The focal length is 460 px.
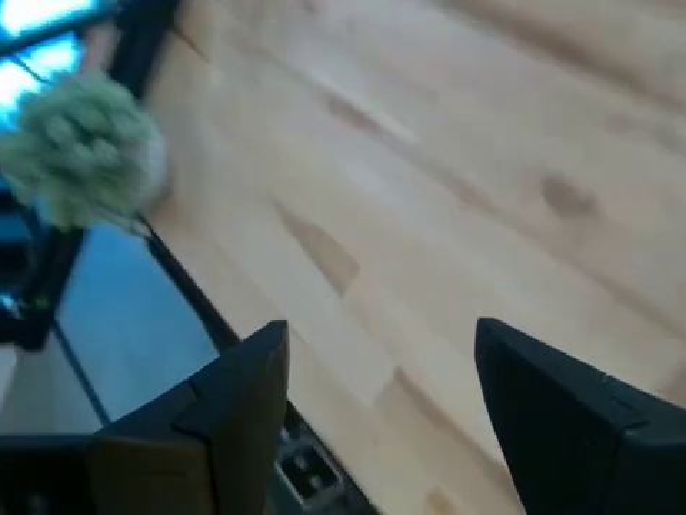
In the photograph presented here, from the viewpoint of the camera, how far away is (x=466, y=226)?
1.022ft

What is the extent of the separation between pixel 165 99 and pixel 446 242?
1.230ft

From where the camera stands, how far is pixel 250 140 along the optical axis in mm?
435

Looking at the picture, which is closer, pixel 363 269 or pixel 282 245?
pixel 363 269

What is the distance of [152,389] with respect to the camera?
1.865 meters

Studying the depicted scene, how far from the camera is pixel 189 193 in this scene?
0.486 metres

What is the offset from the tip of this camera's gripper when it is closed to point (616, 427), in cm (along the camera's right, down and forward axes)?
(2.5, 0.3, -5.0)

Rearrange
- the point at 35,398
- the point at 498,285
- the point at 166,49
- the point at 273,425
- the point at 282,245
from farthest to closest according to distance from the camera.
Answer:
1. the point at 35,398
2. the point at 166,49
3. the point at 282,245
4. the point at 498,285
5. the point at 273,425

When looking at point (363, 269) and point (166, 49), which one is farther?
point (166, 49)

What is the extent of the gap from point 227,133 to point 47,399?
2565mm

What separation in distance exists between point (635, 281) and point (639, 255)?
14 mm

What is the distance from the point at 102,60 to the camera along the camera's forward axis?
56.6 centimetres

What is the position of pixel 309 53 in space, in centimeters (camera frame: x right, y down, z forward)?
(-2.9, -17.5, 39.7)

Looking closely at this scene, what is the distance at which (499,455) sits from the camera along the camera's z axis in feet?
0.956

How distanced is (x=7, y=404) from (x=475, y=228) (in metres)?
3.281

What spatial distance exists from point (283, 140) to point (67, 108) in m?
0.187

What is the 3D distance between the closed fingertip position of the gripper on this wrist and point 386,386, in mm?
245

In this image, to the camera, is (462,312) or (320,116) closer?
(462,312)

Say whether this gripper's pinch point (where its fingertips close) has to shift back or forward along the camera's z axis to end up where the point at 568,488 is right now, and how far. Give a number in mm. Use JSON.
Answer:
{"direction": "back", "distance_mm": 39}

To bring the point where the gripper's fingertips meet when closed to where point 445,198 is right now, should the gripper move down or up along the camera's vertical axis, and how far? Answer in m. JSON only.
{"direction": "up", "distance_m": 0.060}

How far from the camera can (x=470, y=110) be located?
0.313 m

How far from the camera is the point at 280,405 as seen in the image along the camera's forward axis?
9.6 cm

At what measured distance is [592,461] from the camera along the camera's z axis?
6.4 centimetres

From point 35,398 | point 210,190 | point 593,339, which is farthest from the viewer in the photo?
point 35,398

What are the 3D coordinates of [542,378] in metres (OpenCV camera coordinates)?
(0.033, 0.020, 0.075)

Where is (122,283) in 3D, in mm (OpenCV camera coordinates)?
(-975, 117, 2035)

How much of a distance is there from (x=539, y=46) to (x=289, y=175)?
0.704 feet
